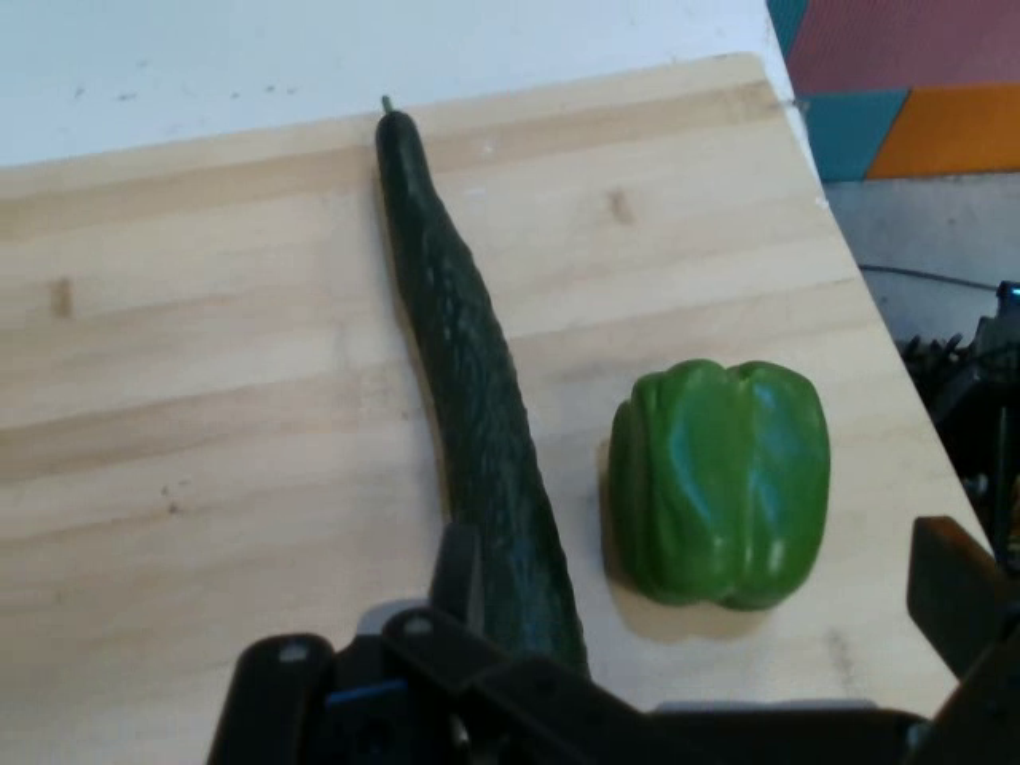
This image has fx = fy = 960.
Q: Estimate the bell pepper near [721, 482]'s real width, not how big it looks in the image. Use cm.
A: 7.6 cm or so.
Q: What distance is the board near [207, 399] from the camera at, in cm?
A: Approximately 39.6 cm.
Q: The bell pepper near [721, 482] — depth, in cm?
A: Approximately 32.2 cm.
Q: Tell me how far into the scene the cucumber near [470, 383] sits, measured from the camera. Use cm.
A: Roughly 36.4 cm from the viewpoint.
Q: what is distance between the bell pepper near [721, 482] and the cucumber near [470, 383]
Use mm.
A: Around 101 mm, point to point.
